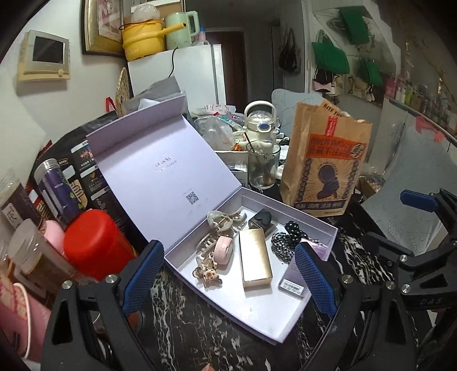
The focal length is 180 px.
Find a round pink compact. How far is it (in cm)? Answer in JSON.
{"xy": [224, 245], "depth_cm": 27.9}
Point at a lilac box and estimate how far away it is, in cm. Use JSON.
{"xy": [162, 171], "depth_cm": 30.6}
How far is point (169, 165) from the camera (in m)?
0.32
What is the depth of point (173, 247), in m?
0.27
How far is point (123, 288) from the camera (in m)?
0.06
